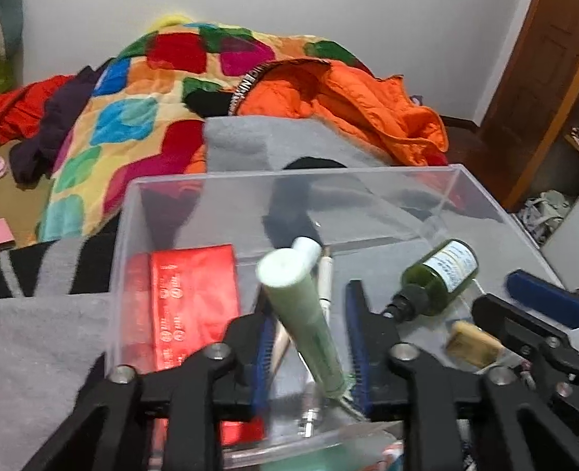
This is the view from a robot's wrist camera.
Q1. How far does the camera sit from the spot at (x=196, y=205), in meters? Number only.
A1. 0.200

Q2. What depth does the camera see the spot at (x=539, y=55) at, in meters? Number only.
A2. 1.359

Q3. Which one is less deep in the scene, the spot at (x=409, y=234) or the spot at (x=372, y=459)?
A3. spot at (x=372, y=459)

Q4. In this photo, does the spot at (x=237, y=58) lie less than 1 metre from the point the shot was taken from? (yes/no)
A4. yes

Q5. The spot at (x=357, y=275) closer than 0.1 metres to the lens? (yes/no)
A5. no

